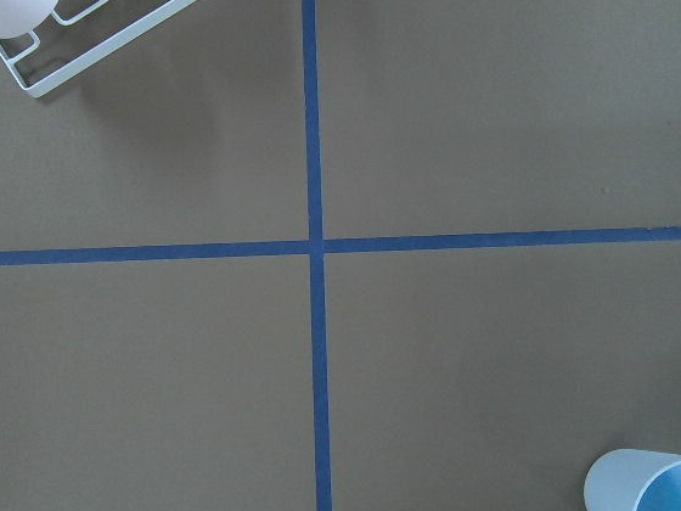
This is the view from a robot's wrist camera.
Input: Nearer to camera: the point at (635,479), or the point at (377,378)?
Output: The point at (635,479).
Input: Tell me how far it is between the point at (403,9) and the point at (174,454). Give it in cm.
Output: 35.7 centimeters.
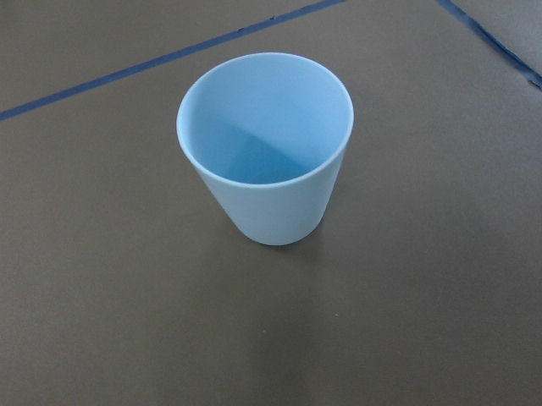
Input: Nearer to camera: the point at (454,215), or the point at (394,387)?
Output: The point at (394,387).
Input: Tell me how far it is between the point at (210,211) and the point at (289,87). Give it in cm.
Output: 9.4 centimeters.
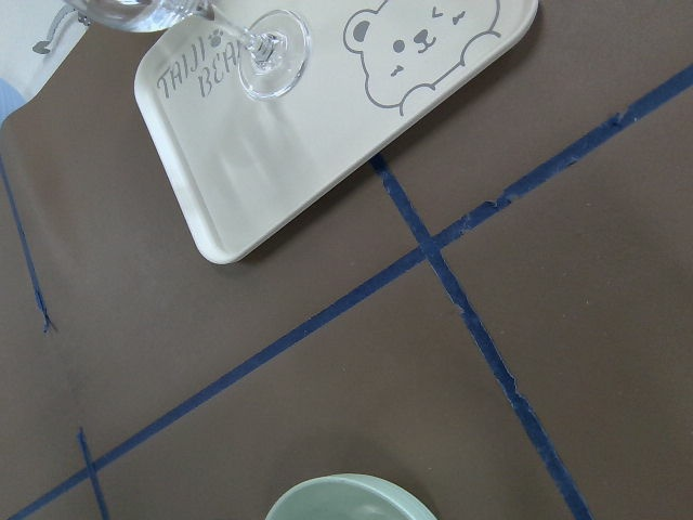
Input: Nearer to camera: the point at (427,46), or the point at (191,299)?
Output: The point at (427,46).
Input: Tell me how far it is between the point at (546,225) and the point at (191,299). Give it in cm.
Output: 29.3 centimeters.
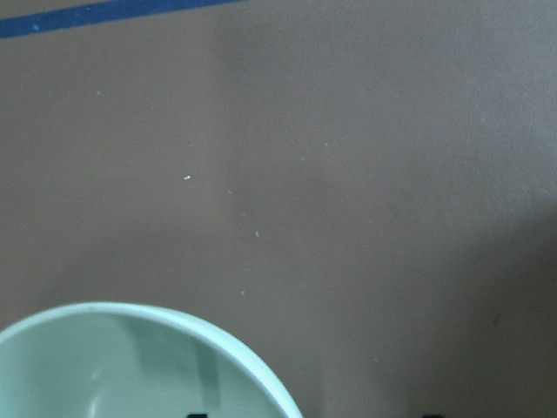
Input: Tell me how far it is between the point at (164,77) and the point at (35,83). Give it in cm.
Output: 6.5 centimeters.
